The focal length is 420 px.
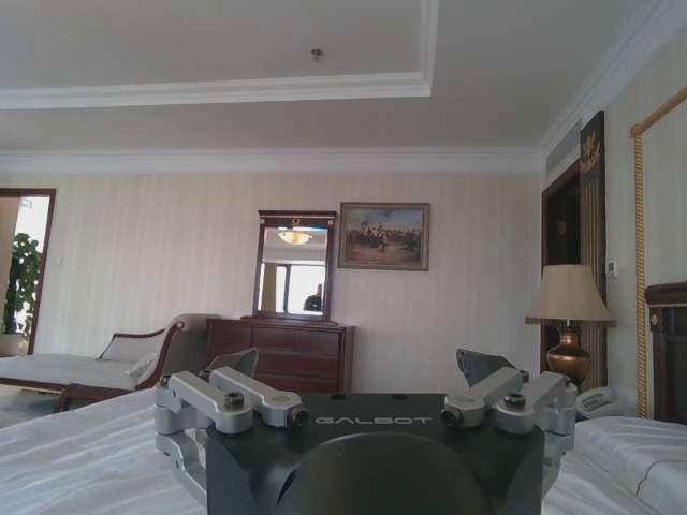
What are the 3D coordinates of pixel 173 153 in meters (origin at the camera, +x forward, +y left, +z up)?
(4.057, 1.603, 1.032)

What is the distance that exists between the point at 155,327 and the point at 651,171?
3876mm

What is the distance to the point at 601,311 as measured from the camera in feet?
6.830

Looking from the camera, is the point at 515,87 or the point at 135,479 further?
the point at 515,87

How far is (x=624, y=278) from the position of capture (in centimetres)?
207.7

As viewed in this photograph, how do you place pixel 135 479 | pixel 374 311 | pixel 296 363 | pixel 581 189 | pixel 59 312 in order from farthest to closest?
pixel 59 312
pixel 374 311
pixel 296 363
pixel 581 189
pixel 135 479

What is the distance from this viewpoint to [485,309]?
346.5cm

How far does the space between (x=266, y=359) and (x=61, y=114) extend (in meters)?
2.595

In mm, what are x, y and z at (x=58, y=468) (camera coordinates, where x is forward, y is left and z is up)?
(937, 630, -467)

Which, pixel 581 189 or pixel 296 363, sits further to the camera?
pixel 296 363

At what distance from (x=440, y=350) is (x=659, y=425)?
6.878 ft

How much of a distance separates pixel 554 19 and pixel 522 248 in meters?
1.860

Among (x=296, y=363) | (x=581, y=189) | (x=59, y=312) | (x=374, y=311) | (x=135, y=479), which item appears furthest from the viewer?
(x=59, y=312)

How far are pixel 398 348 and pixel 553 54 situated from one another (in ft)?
7.704

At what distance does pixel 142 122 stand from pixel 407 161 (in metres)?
2.265

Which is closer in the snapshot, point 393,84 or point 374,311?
point 393,84

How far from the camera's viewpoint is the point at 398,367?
3.518 m

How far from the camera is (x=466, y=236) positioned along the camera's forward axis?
356.9 centimetres

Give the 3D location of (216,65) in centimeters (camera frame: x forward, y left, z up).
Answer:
(279.1, 81.9, 129.9)

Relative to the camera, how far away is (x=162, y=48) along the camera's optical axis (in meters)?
2.631

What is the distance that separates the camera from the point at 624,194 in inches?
82.91

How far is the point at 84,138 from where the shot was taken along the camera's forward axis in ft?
12.778

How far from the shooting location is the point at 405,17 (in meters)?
2.244
